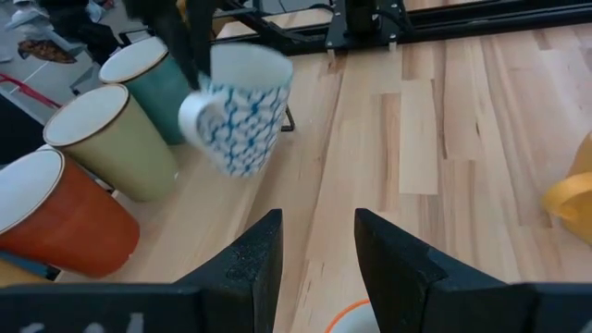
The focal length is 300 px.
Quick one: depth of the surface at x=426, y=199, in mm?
I'd say 330 millimeters.
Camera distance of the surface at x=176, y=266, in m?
Depth: 0.306 meters.
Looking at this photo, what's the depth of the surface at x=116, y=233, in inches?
That's 12.1 inches.
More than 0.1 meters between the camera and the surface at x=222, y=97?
Yes.
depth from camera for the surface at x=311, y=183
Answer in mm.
The surface at x=311, y=183 sits about 383 millimeters away.
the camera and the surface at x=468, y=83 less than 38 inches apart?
Yes.
